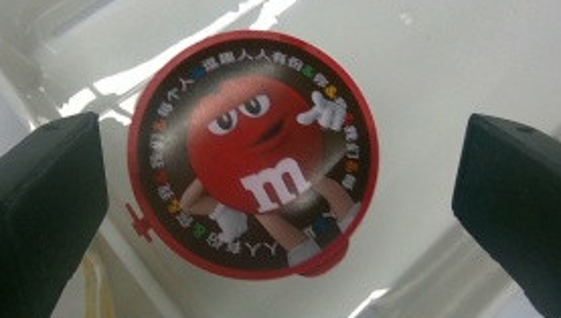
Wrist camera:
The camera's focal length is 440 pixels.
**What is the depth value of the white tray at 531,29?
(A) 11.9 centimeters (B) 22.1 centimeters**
B

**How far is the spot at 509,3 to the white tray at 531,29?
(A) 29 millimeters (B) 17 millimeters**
B

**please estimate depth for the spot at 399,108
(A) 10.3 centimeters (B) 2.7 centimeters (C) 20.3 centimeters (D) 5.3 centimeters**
C

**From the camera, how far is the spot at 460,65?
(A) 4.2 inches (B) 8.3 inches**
B

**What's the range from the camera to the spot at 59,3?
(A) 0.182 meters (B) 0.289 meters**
A

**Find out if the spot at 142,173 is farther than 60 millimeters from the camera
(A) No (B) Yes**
B

